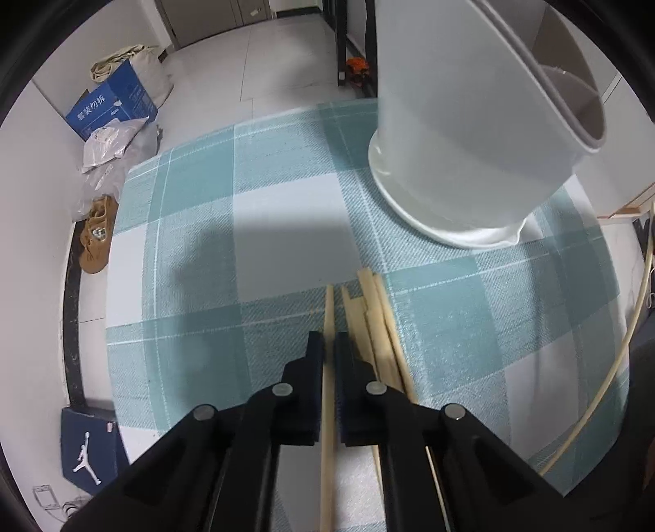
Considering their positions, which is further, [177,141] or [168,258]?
[177,141]

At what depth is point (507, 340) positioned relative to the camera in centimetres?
11.9

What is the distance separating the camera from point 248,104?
2.525 ft

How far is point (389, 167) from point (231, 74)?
1307 millimetres

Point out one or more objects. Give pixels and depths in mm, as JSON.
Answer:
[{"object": "checked tablecloth", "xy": [471, 327], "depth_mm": 124}, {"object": "white utensil holder", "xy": [471, 135], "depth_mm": 63}, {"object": "single chopstick", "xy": [328, 311], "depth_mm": 129}]

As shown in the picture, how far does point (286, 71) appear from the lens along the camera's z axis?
2.719 ft

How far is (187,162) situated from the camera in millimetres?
166

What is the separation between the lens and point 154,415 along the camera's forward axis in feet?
0.374

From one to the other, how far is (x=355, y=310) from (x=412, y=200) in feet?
0.213

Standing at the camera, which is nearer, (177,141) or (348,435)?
(348,435)

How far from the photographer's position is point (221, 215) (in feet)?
0.491

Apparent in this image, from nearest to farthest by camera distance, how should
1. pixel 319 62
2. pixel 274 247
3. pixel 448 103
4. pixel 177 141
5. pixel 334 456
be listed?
pixel 448 103 → pixel 334 456 → pixel 274 247 → pixel 177 141 → pixel 319 62

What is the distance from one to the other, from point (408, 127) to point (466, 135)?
0.028 meters

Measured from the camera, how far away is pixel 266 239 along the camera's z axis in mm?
144

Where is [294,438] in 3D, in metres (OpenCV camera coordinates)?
(-0.010, 0.047, 0.064)

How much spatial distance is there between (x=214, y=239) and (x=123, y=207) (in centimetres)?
11.3

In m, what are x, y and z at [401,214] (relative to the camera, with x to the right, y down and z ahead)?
(0.041, -0.036, 0.133)

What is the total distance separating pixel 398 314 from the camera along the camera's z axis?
0.421ft
